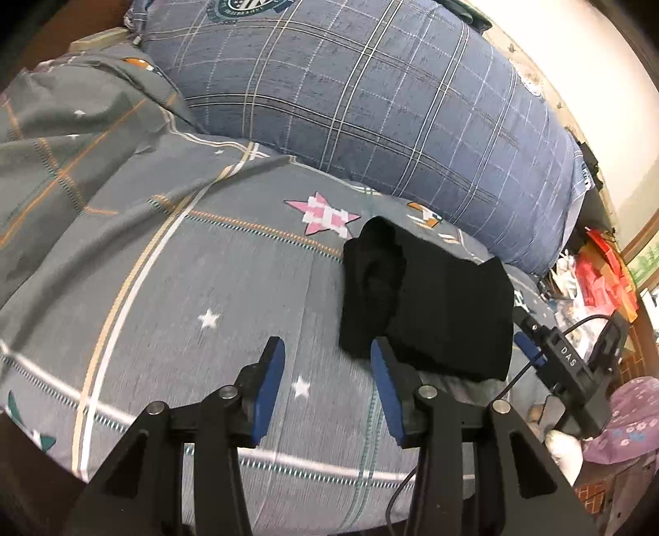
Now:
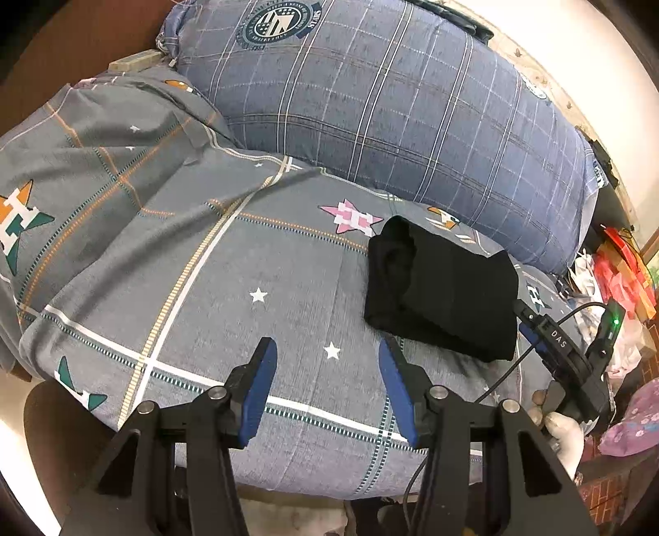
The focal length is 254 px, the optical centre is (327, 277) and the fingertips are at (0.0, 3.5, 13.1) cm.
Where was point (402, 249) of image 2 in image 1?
[387, 260]
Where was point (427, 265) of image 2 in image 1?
[417, 281]
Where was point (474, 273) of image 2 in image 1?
[468, 286]
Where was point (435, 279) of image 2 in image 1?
[424, 296]
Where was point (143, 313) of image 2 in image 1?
[79, 342]
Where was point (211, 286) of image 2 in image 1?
[152, 307]
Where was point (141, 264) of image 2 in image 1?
[76, 280]
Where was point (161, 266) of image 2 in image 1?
[97, 281]
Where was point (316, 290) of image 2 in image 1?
[280, 309]
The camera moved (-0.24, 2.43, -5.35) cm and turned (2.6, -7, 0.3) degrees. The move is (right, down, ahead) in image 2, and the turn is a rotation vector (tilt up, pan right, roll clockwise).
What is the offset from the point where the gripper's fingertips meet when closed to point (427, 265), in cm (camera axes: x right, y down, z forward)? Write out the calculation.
In image 1: (417, 281)
Lens distortion: too large to triangulate
Depth by eye ≈ 26.2 cm
Right of the camera ≈ 10.9 cm
Down from the camera ≈ -1.2 cm
From the fingertips = (right, down, depth) − fingertips = (10.9, -1.2, 26.2) − (0.0, 3.5, 13.1) = (10.9, -4.7, 13.1) cm
Between the fingers? no
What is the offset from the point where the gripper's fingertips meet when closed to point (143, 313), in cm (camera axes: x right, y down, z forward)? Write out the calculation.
In image 1: (79, 342)
Lens distortion: too large to triangulate
Depth by eye ≈ 19.8 cm
Right of the camera ≈ -18.0 cm
Down from the camera ≈ 3.5 cm
From the fingertips = (right, down, depth) − fingertips = (-18.0, 3.5, 19.8) − (0.0, 3.5, 13.1) = (-18.0, 0.0, 6.7) cm
Between the fingers? no
